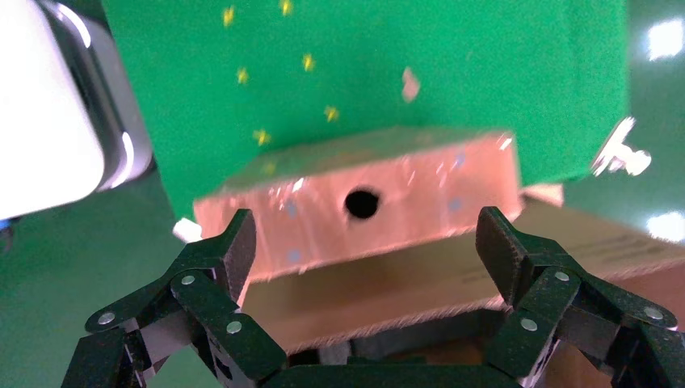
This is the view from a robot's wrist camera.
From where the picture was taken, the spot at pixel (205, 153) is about 40.6cm away.
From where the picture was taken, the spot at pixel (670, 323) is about 8.4cm away.
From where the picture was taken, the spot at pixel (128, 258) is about 43.9cm away.
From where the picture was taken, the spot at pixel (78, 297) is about 45.0cm away.
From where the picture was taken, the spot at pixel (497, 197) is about 20.0cm away.
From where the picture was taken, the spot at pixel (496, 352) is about 7.3cm away.
